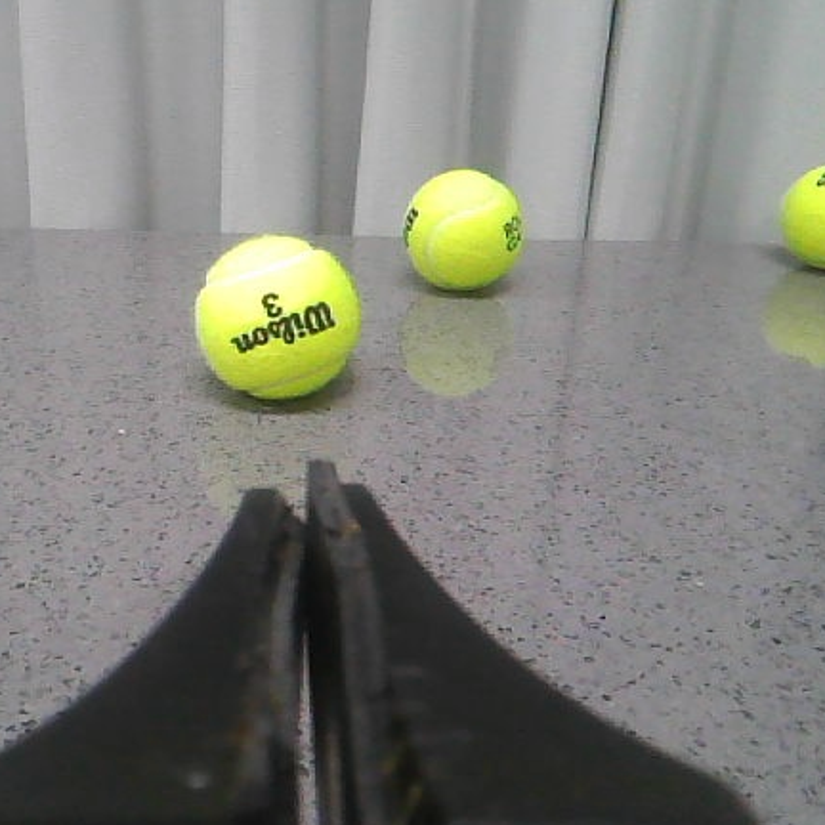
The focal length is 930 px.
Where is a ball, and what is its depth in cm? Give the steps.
Location: (275, 310)
Edge pixels: (195, 317), (359, 317)
Size in the image = 359 - 195 = 164 px
Physical size: about 6.7 cm
Distance from the camera = focal length * physical size / size in the image = 930 * 6.7 / 164 = 38.0 cm
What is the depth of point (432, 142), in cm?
64.1
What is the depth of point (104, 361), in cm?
43.8
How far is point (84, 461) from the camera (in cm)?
34.7
